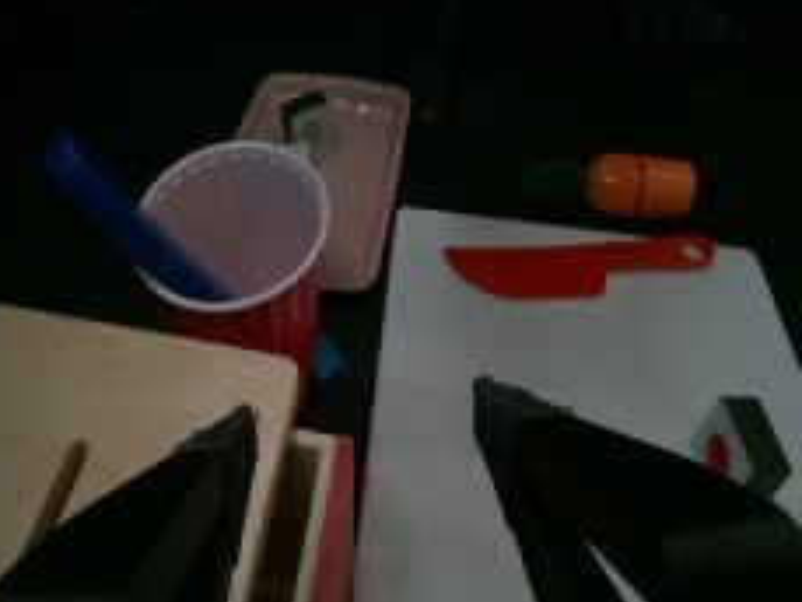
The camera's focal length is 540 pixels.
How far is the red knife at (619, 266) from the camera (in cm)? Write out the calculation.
Real size ≈ 16.7 cm
Edges: (461, 274), (713, 262)
Apparent size = √((713 − 461)² + (274 − 262)²) = 252 px
Depth = focal length × real size / apparent size = 540 × 16.7 / 252 = 35.8 cm
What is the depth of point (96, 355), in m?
0.204
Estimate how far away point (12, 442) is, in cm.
18.6
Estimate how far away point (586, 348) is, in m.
0.325
